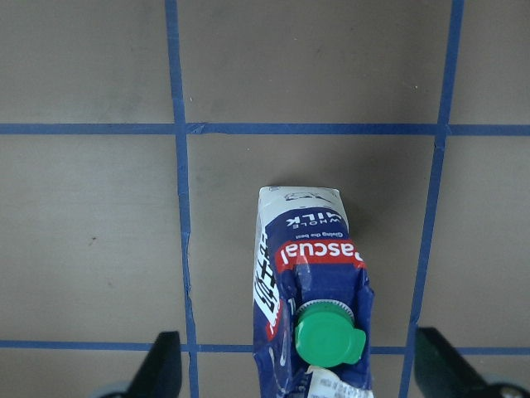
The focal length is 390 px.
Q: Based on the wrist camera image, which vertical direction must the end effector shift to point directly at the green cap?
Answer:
down
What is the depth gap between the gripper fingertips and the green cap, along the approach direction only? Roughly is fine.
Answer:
1 inch
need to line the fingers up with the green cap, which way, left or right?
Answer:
right
